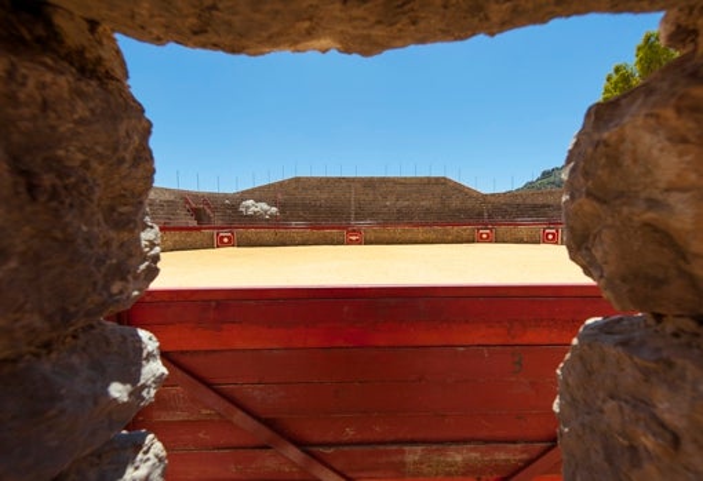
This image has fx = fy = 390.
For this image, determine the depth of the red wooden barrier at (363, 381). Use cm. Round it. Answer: 162 cm
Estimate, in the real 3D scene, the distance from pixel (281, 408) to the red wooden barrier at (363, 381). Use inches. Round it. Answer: 14 in
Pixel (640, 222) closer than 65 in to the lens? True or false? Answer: true
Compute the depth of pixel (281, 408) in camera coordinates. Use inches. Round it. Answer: 64 in
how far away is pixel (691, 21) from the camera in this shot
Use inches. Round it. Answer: 37 in
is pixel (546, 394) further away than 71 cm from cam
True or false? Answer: true
